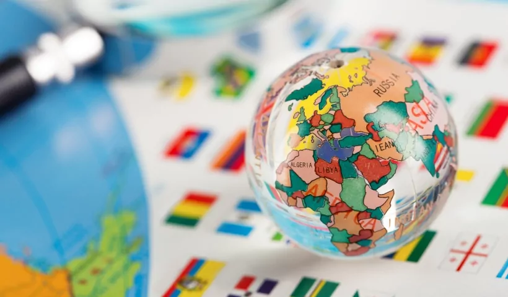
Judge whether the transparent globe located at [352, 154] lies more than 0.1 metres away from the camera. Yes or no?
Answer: Yes
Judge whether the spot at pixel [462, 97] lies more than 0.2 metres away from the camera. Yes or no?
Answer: Yes
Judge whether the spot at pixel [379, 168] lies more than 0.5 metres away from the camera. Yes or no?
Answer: No
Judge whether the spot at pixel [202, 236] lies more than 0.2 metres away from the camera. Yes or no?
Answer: Yes
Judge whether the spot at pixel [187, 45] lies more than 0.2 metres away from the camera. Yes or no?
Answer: Yes
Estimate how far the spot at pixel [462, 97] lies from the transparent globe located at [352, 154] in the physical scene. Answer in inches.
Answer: 3.6 inches
